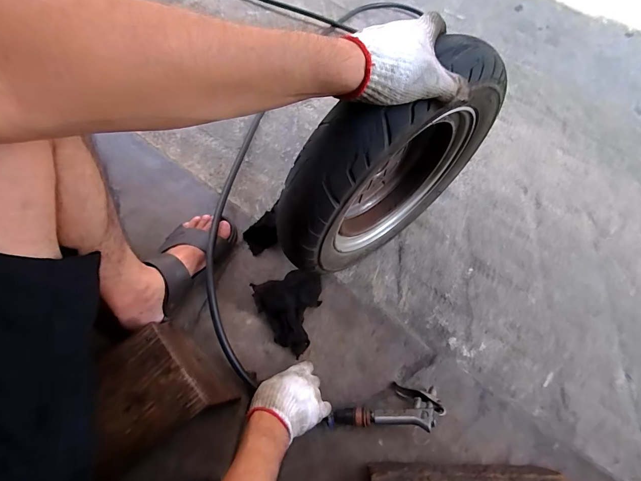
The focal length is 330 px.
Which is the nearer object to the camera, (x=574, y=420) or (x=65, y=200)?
(x=65, y=200)

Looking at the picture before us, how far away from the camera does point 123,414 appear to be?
0.471m

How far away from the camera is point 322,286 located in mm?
630

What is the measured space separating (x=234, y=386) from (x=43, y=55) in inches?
20.26

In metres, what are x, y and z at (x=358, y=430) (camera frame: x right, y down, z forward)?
(0.065, 0.321, 0.559)

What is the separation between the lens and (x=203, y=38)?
21.7 cm

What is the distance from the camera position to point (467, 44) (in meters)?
0.353

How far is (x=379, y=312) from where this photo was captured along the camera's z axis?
2.027 feet

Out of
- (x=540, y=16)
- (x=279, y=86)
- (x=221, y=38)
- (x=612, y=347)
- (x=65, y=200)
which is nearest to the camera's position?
(x=221, y=38)

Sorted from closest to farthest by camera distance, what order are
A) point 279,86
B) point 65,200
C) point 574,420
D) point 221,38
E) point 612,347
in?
point 221,38, point 279,86, point 65,200, point 574,420, point 612,347

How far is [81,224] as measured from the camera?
350 mm

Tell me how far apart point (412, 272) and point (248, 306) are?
1.073 ft

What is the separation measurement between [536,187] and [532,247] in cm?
18.0

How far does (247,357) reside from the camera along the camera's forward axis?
58.5 centimetres

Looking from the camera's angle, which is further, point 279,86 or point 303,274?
point 303,274

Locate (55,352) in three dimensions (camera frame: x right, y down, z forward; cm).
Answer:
(-25.8, 10.9, 32.9)

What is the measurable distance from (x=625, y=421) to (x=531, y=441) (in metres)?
0.201

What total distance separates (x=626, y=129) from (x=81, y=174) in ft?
4.531

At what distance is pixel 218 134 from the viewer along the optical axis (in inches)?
30.23

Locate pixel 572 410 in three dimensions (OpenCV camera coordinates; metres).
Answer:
(0.451, 0.305, 0.587)

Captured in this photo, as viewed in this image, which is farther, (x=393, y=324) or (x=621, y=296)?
(x=621, y=296)

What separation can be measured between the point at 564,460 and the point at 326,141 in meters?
0.645

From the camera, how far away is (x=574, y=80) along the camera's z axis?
1.097 m
